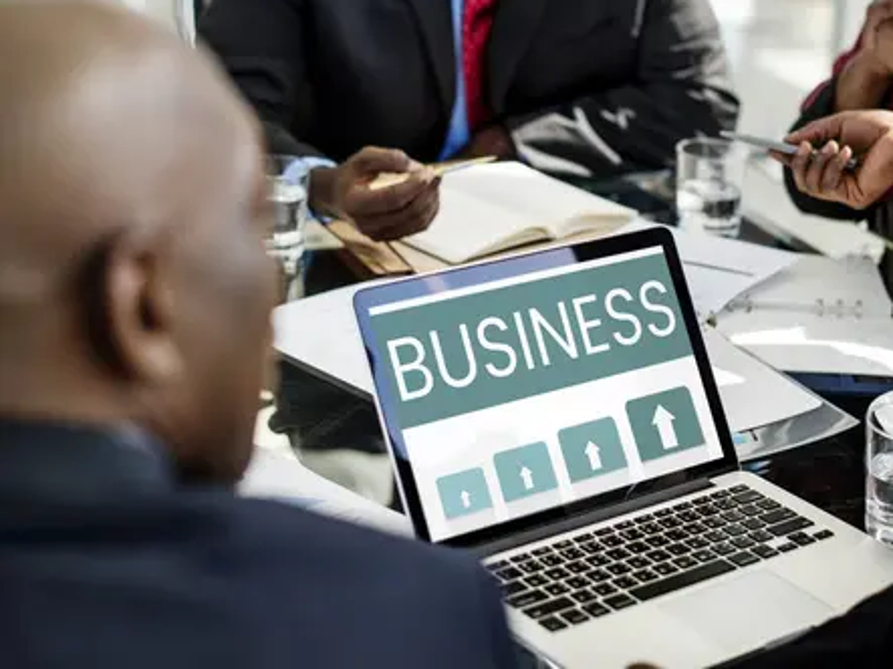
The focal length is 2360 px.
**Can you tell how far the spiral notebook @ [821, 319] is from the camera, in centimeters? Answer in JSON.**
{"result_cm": 217}

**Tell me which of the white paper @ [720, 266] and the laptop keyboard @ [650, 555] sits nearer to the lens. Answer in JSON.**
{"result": "laptop keyboard"}

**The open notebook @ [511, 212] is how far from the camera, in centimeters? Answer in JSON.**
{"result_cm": 231}

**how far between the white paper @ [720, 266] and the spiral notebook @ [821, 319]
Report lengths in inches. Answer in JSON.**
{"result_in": 5}

